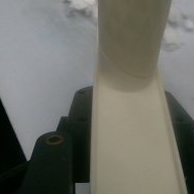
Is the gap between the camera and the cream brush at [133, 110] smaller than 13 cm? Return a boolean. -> true
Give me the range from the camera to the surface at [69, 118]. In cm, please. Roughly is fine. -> 9
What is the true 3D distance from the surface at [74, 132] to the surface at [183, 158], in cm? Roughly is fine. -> 4
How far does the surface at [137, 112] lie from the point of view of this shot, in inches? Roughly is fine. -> 3
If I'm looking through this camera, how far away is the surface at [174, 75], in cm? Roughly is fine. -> 21
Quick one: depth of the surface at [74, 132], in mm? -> 82
